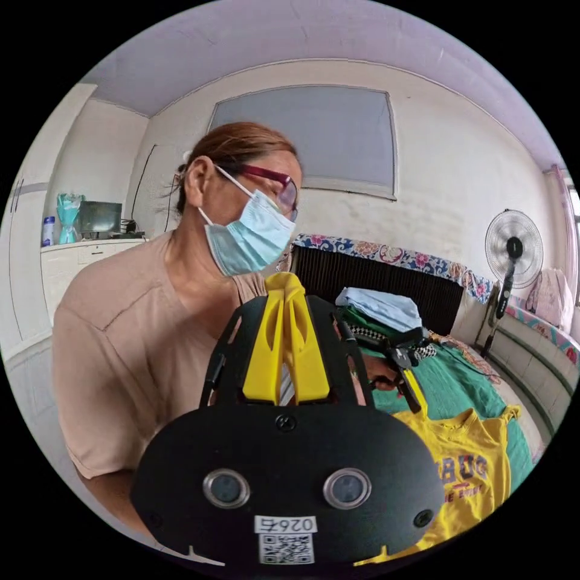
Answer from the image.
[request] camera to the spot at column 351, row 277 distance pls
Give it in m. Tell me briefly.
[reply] Roughly 1.68 m from the viewpoint.
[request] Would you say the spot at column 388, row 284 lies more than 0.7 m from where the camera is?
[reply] Yes.
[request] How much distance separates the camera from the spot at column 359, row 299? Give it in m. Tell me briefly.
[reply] Around 1.21 m.
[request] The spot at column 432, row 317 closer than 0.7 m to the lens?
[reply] No.
